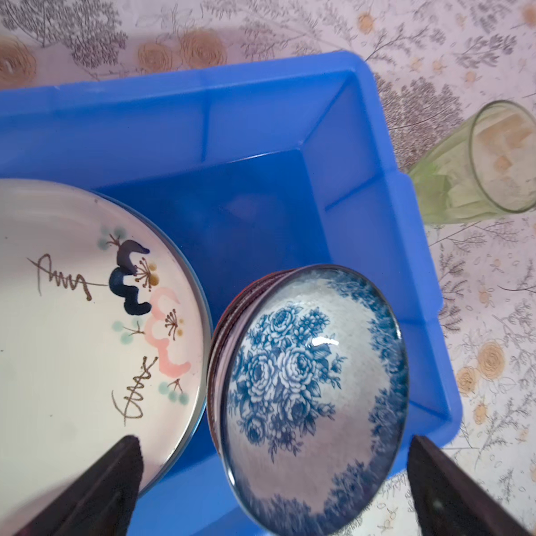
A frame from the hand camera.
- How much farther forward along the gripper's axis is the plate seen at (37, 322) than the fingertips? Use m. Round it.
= 0.10
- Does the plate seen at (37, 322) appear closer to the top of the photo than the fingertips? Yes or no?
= yes
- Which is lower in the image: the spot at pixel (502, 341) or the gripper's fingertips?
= the gripper's fingertips
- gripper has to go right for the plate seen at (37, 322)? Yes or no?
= no
